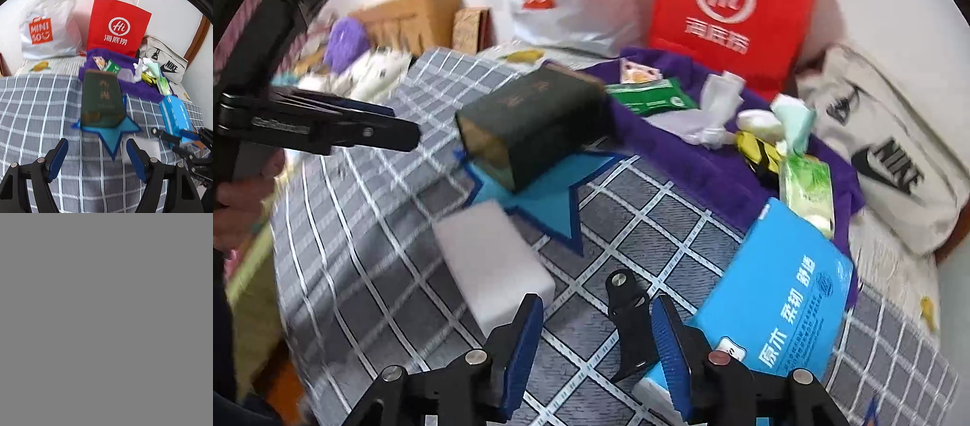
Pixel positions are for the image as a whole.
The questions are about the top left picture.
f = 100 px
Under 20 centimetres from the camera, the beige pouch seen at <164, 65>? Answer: nope
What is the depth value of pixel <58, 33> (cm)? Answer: 23.0 centimetres from the camera.
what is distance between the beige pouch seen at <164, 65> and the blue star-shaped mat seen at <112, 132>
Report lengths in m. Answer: Around 0.438 metres.
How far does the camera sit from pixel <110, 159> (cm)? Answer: Close to 17.6 centimetres.
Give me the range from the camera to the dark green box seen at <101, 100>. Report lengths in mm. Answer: Its depth is about 179 millimetres.
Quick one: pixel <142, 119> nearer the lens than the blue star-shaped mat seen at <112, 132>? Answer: nope
